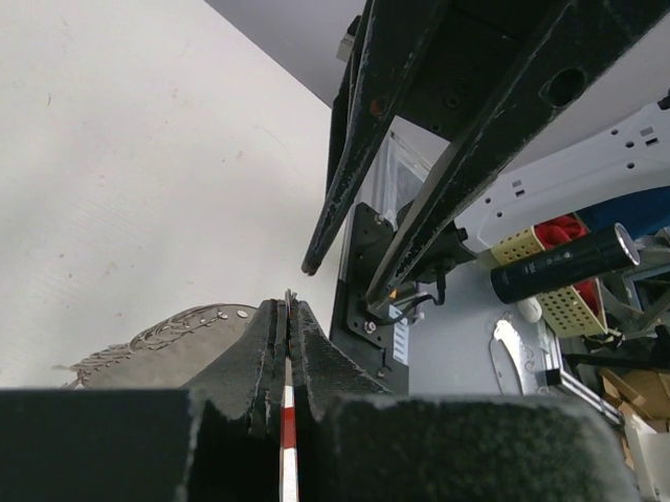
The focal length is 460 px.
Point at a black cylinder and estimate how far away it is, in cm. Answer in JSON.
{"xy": [600, 253], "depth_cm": 68.4}
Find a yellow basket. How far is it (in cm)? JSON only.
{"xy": [573, 321], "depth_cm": 88.6}
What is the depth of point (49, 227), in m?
0.350
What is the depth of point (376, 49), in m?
0.123
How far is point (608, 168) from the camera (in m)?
0.374
